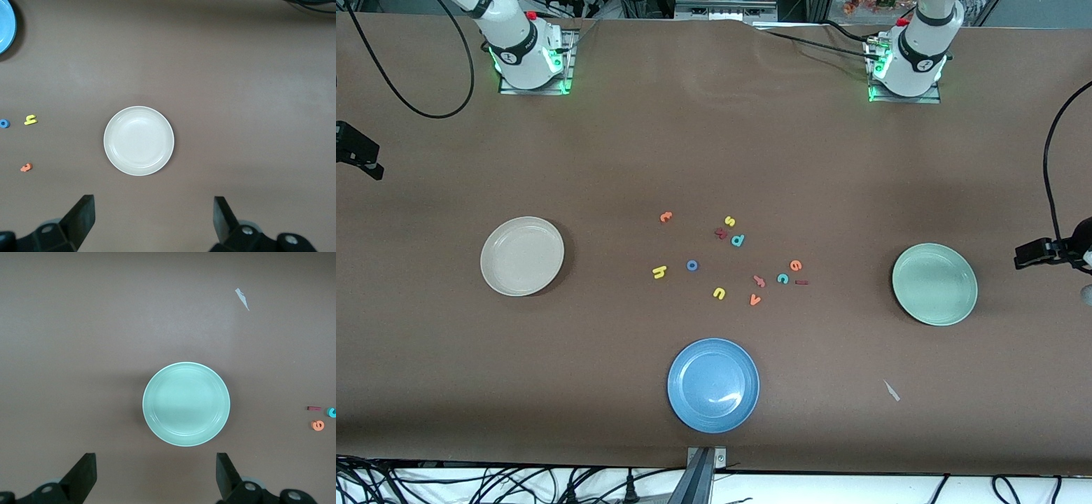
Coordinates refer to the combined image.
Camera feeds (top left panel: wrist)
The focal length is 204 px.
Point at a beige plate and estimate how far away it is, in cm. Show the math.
Position in the image: (139, 139)
Edges: (103, 140), (174, 140)
Size in pixels = 174 - 103 = 71 px
Physical size ~ 20.1 cm
Depth = focal length * physical size / size in pixels = 204 * 20.1 / 71 = 57.8 cm
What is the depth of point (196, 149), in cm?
60.1
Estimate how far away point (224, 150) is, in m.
0.601
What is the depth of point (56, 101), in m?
0.590
